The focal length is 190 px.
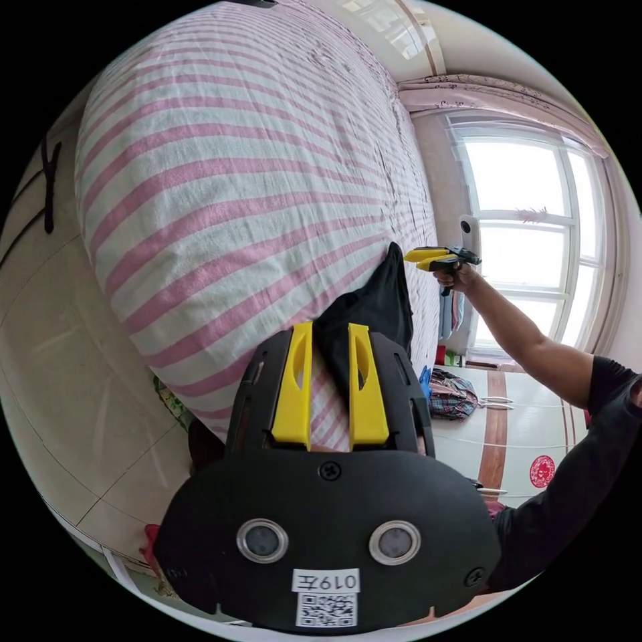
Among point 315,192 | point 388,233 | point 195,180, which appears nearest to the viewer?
point 195,180

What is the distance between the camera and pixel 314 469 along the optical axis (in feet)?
0.152

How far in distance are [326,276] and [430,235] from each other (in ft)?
3.846

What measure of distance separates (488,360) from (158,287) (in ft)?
9.844

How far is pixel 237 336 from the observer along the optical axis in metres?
0.128

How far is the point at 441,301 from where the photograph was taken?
1480 mm

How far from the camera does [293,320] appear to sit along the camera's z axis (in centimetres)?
16.8

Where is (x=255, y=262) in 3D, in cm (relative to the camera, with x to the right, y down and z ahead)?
(-5.3, -4.7, 13.3)

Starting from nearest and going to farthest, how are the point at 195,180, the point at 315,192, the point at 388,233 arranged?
the point at 195,180 → the point at 315,192 → the point at 388,233

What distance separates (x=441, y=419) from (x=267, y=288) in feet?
6.653

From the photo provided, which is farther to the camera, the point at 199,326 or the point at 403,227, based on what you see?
the point at 403,227

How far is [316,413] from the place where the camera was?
0.631 feet

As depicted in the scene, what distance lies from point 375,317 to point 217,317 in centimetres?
23.0

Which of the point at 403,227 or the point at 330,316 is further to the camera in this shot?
the point at 403,227

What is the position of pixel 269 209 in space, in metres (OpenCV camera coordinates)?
(-0.046, -0.096, 0.136)

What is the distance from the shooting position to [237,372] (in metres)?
0.133

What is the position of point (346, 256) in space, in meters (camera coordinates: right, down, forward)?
(0.029, -0.090, 0.239)

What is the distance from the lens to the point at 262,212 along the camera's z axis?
13.1 centimetres

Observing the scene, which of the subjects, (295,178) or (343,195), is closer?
(295,178)

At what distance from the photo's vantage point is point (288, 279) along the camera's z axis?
163 millimetres

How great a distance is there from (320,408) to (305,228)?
0.627 feet

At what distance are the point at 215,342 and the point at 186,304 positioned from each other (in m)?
0.032

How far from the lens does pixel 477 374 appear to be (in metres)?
1.727
